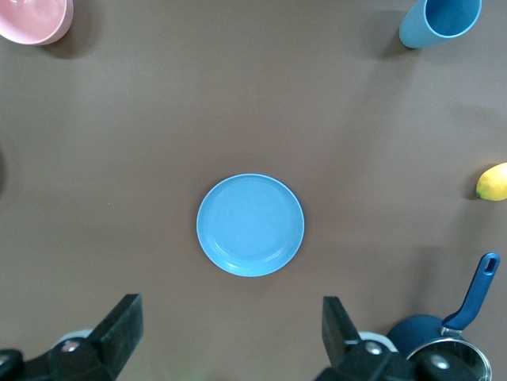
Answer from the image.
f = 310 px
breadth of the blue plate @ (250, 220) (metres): 0.200
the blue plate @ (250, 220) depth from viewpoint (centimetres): 58.3
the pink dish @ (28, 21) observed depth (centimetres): 51.7
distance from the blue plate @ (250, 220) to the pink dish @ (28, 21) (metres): 0.512
